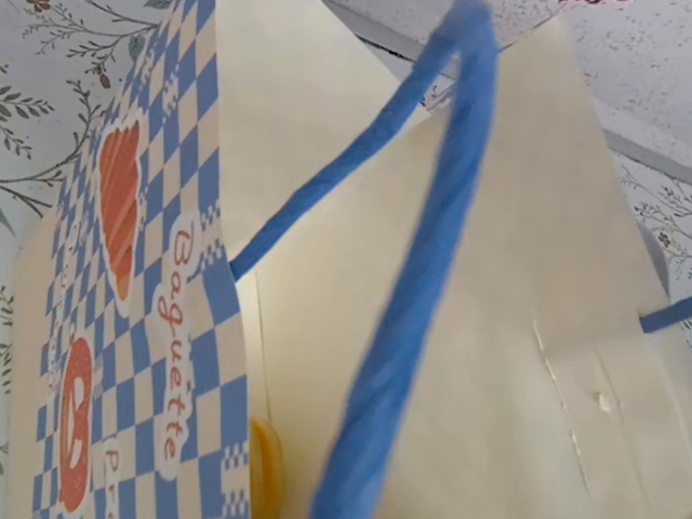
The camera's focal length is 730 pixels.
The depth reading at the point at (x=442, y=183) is 9 cm.
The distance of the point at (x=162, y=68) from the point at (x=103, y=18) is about 30 cm.
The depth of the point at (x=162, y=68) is 21 cm.
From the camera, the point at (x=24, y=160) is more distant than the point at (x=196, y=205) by 23 cm.
